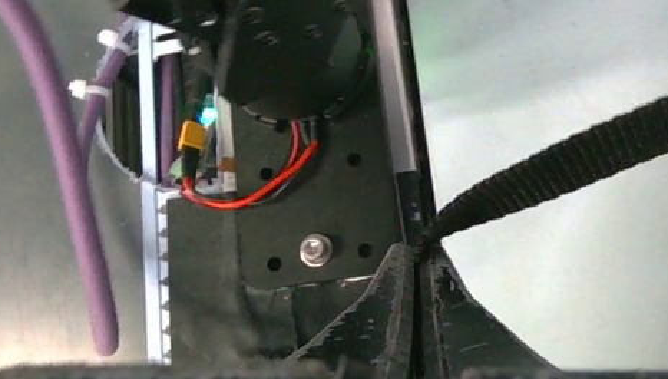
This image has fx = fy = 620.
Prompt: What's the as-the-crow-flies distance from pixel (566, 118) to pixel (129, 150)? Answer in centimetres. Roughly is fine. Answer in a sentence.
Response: Pixel (129, 150) lies at a distance from pixel (566, 118) of about 21 cm.

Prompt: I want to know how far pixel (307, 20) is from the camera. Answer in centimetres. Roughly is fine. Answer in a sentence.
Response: The z-distance from the camera to pixel (307, 20) is 18 cm.

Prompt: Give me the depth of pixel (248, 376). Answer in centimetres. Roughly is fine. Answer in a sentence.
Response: The range from the camera to pixel (248, 376) is 4 cm.

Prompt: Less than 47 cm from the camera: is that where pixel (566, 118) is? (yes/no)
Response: yes

